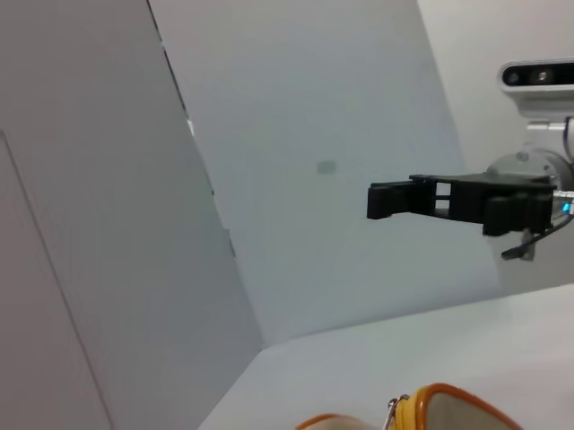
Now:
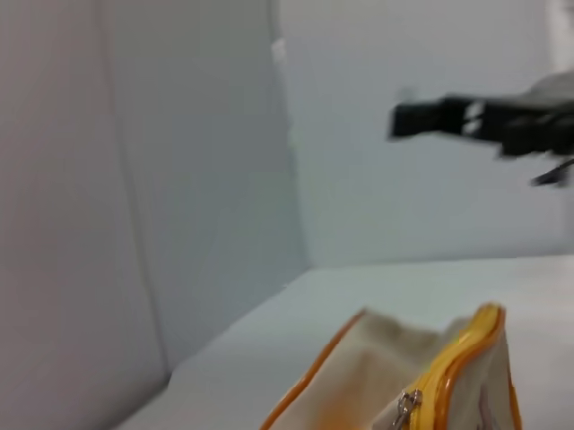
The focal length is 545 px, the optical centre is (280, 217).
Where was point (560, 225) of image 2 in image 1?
[492, 269]
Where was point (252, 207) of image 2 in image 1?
[198, 299]
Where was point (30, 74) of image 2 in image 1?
out of view
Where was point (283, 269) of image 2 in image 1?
[238, 355]
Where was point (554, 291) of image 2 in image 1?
[503, 340]
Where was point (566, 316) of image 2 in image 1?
[520, 367]
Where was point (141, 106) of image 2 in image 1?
[71, 225]
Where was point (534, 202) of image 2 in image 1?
[465, 251]
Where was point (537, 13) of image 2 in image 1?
[436, 80]
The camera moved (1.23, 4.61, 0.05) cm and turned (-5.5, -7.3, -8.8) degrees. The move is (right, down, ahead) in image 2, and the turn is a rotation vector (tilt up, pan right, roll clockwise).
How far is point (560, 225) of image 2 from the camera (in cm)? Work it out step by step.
Same point in image 1: (492, 269)
Lens distortion: small
Corrected for the turn = (492, 269) rotated by (5.5, 7.3, 8.8) degrees = (567, 257)
Shift in y = 257 - 225 = 32 px
Pixels from centre = 257 - 217 = 40 px
Depth = (focal length × move down - pixels from centre × move ahead) / shift = (545 × 4.61 - 40 × 0.05) / 32 = (2512.45 - 2) / 32 = 2510.45 / 32 = 78.5 cm
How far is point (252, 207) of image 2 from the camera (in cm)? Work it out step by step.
Same point in image 1: (198, 299)
Lens distortion: small
Corrected for the turn = (198, 299) rotated by (5.5, 7.3, 8.8) degrees = (261, 238)
Shift in y = 238 - 207 = 31 px
Pixels from centre = 238 - 217 = 21 px
Depth = (focal length × move down - pixels from centre × move ahead) / shift = (545 × 4.61 - 21 × 0.05) / 31 = (2512.45 - 1.05) / 31 = 2511.4 / 31 = 81.0 cm
